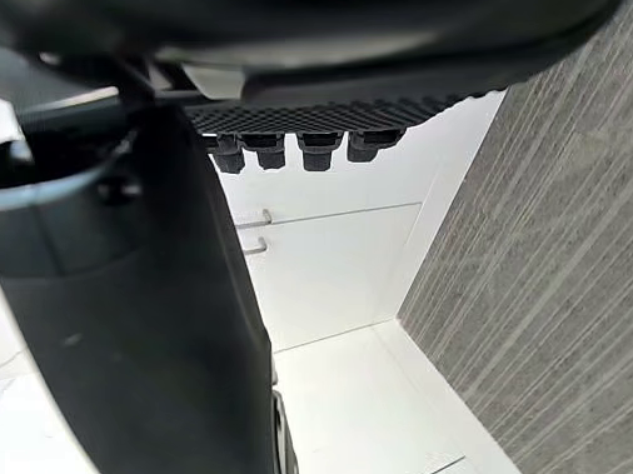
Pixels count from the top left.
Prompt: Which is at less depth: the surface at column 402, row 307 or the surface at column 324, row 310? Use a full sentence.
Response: Comparing how far the surface at column 402, row 307 and the surface at column 324, row 310 are from the camera, the nearer is the surface at column 324, row 310.

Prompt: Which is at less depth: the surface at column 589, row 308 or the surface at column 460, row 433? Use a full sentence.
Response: Comparing how far the surface at column 589, row 308 and the surface at column 460, row 433 are from the camera, the nearer is the surface at column 589, row 308.

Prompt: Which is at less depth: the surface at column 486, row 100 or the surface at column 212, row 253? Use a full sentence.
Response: Comparing how far the surface at column 486, row 100 and the surface at column 212, row 253 are from the camera, the nearer is the surface at column 212, row 253.

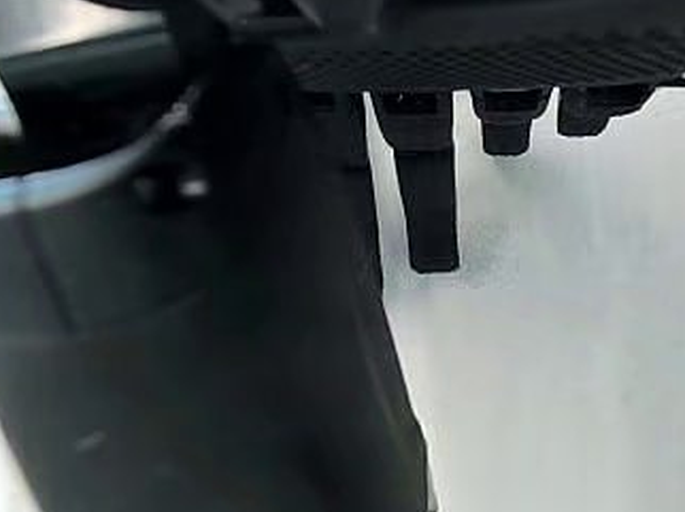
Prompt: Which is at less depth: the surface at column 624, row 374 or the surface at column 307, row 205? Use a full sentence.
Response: Comparing how far the surface at column 624, row 374 and the surface at column 307, row 205 are from the camera, the nearer is the surface at column 307, row 205.

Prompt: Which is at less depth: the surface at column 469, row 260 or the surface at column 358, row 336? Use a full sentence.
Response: Comparing how far the surface at column 469, row 260 and the surface at column 358, row 336 are from the camera, the nearer is the surface at column 358, row 336.

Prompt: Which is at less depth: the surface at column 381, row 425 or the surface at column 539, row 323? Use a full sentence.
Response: Comparing how far the surface at column 381, row 425 and the surface at column 539, row 323 are from the camera, the nearer is the surface at column 381, row 425.

